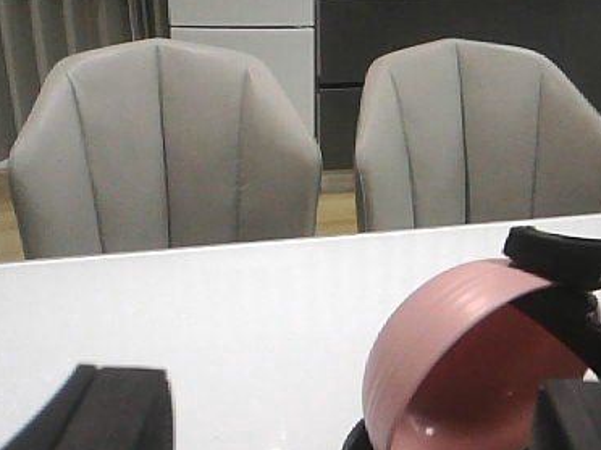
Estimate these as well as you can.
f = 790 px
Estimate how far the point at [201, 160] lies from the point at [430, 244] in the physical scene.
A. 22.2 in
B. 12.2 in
A
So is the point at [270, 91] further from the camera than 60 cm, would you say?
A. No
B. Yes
B
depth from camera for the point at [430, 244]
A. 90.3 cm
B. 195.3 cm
A
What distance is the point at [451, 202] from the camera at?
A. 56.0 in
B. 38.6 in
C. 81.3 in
A
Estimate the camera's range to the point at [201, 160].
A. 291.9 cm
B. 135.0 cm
B
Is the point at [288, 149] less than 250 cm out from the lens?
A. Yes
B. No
A
